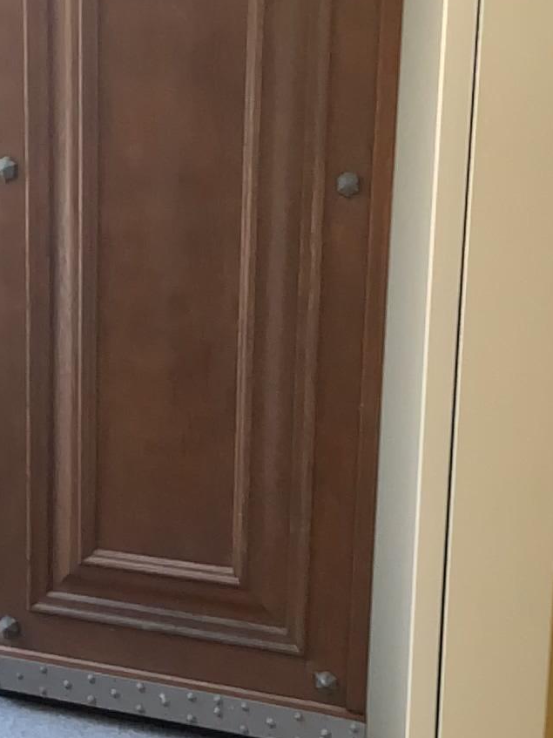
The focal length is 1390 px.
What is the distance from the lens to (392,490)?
3.43 m

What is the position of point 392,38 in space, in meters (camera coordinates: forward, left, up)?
(3.29, -0.27, 0.77)

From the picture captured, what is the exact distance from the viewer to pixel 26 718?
3871 mm

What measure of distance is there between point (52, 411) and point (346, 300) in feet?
2.90

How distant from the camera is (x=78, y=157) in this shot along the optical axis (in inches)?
142

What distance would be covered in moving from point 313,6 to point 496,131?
236 centimetres

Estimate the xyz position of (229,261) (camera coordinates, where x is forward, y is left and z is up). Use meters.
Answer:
(3.51, 0.12, 0.27)

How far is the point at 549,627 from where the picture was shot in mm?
1092

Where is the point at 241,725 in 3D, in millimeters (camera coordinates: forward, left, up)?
(3661, 91, -950)

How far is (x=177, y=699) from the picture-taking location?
3740 millimetres

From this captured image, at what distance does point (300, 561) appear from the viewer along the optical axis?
356 cm

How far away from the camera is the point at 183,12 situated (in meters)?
3.47

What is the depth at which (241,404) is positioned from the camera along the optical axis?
3.55m

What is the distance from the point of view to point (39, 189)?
12.2 feet
